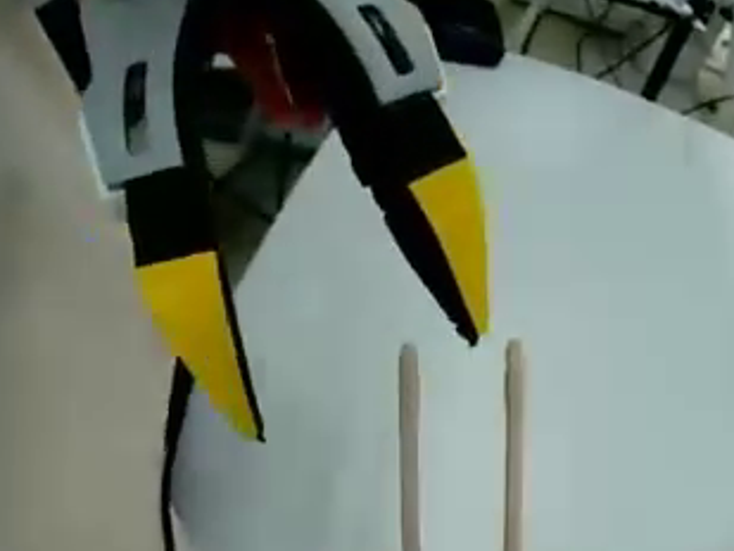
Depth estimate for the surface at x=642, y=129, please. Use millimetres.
About 529 millimetres.
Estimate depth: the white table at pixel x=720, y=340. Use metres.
Estimated at 0.355 metres.
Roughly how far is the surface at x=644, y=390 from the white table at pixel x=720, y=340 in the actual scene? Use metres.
Roughly 0.108 metres.
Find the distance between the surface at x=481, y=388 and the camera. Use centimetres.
32.8 centimetres.
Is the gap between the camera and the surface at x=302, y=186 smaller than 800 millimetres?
yes
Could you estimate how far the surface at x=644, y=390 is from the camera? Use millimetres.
Approximately 327 millimetres.
